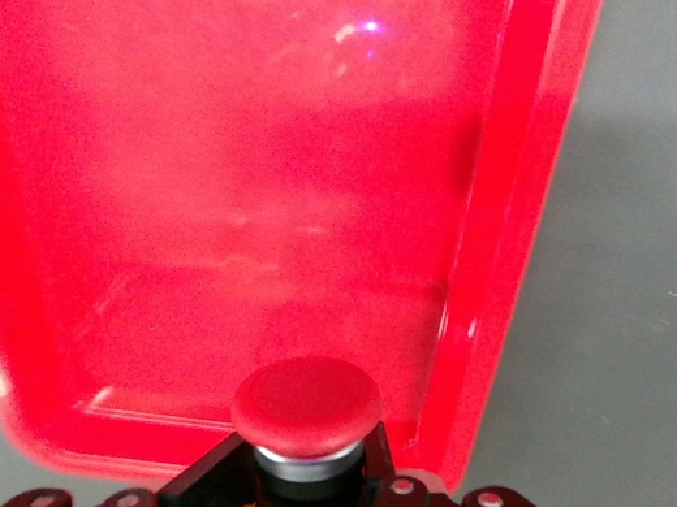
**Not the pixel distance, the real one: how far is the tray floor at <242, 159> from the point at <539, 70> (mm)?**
A string stretched from the tray floor at <242, 159> to the point at <539, 70> would measure 127 millimetres.

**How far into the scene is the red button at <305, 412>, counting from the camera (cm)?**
From where the picture was taken, the red button at <305, 412> is about 12.5 centimetres away.

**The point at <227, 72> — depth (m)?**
From the lens, the point at <227, 72> is about 0.216 metres away.

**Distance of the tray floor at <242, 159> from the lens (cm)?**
The tray floor at <242, 159> sits 23.1 centimetres from the camera.

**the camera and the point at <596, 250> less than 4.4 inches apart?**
no

